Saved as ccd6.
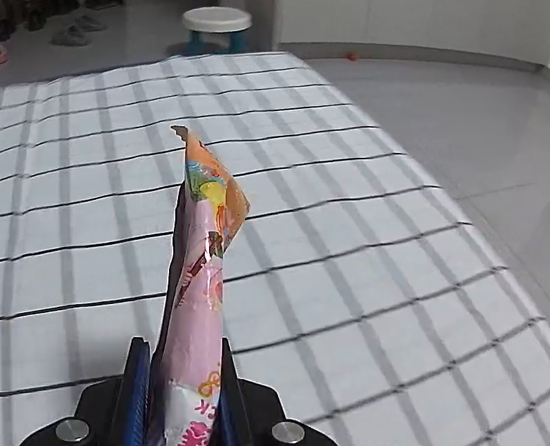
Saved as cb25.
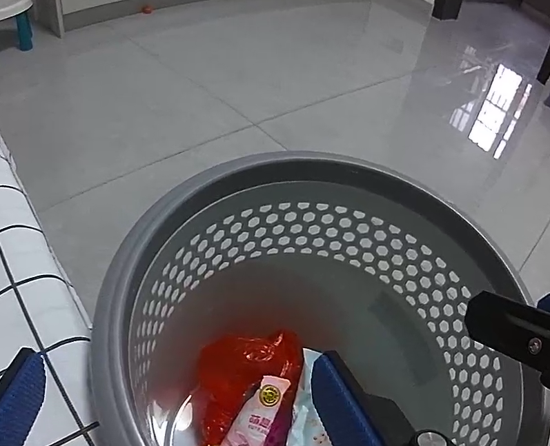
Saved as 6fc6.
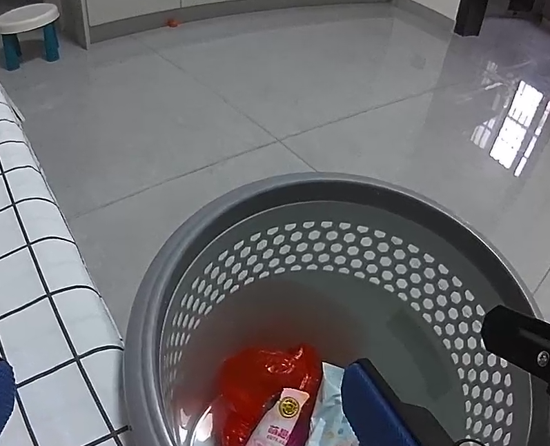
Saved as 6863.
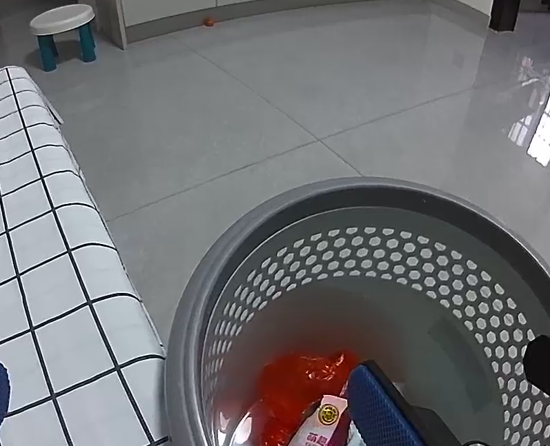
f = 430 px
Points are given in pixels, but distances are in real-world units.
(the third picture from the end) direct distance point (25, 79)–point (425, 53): 1.678 m.
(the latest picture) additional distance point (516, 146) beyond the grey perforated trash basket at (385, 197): 0.958 m.
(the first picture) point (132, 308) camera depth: 0.217 m.
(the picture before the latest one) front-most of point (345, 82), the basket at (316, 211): The basket at (316, 211).
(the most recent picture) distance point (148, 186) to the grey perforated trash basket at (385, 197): 0.779 m.
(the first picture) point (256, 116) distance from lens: 0.389 m.
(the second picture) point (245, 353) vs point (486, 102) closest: Point (245, 353).
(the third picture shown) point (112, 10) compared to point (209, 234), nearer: Point (209, 234).
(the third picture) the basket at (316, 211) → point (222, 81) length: 1.160 m.
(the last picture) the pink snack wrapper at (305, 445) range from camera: 0.320 m.
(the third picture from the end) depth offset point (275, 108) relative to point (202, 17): -0.441 m.
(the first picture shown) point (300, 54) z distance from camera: 1.681 m.
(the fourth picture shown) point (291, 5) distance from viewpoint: 1.881 m.
